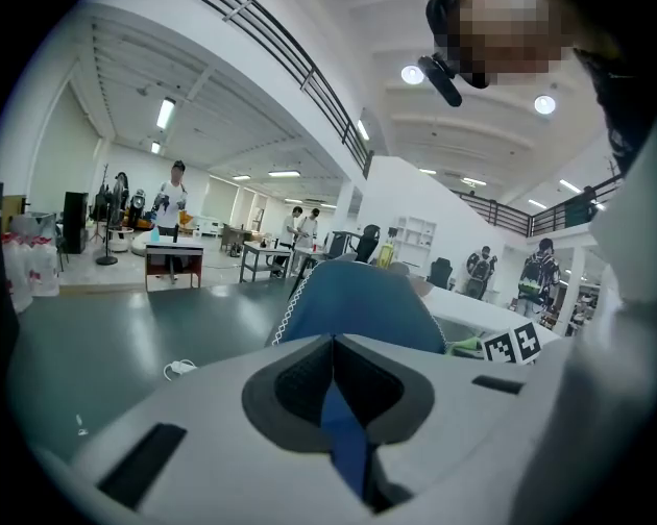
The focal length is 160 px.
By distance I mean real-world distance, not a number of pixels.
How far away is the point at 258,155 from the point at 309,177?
68.44 inches

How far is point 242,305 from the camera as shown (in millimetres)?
1478

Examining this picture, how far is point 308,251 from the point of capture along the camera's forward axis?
3125 mm

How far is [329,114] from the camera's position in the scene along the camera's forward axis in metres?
2.307

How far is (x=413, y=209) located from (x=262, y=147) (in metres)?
3.969

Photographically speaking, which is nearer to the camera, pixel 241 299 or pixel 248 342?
pixel 248 342

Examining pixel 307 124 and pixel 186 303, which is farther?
pixel 307 124

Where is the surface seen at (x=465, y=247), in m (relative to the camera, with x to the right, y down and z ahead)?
(3.336, -0.345, 3.090)

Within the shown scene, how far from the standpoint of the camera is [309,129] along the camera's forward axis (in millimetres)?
1890

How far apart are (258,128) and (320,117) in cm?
127.3

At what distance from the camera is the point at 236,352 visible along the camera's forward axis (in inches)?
35.04

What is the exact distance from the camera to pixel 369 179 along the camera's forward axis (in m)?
4.152

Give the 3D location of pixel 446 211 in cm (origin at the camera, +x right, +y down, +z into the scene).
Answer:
(293.4, -123.7, 323.4)

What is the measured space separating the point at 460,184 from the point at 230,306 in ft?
32.347

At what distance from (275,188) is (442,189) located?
5.608m

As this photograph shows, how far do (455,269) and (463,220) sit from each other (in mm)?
1237

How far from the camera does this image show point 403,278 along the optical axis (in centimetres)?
37.9

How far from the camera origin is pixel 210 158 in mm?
3793

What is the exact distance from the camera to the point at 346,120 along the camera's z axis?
278.1 centimetres

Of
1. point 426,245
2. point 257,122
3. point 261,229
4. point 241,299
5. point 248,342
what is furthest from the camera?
point 261,229

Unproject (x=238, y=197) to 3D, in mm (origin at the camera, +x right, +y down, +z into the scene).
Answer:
(-3387, -2430, 5140)

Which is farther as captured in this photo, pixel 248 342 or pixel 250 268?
pixel 250 268

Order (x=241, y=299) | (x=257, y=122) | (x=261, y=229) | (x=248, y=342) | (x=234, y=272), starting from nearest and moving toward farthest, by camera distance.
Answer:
1. (x=248, y=342)
2. (x=241, y=299)
3. (x=257, y=122)
4. (x=234, y=272)
5. (x=261, y=229)
